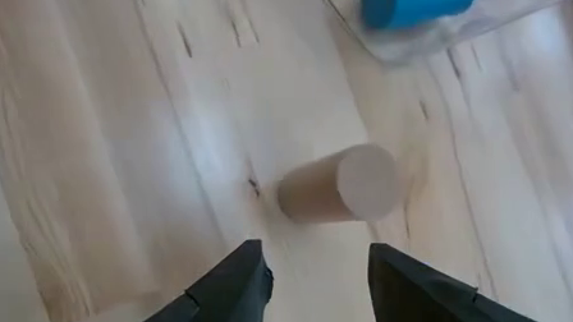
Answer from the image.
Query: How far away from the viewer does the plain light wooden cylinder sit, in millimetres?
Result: 157mm
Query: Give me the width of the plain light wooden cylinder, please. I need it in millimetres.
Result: 27mm
